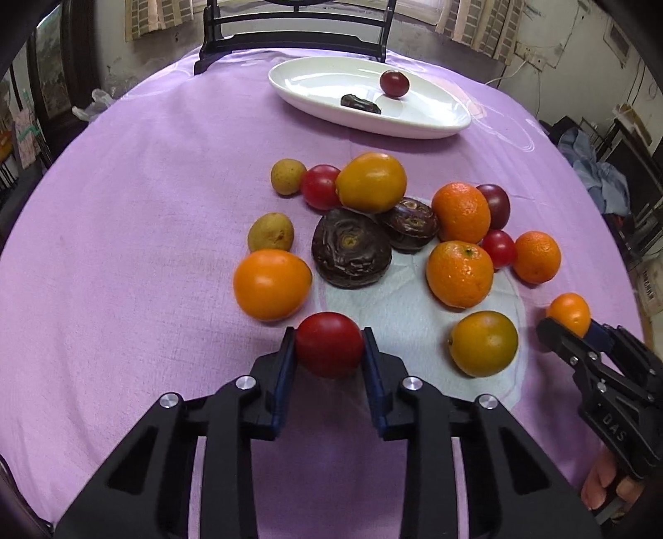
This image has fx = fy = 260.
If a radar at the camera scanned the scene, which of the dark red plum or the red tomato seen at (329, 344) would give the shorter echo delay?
The red tomato.

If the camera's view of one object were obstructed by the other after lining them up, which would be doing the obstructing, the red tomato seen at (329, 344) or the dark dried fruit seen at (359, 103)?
The red tomato.

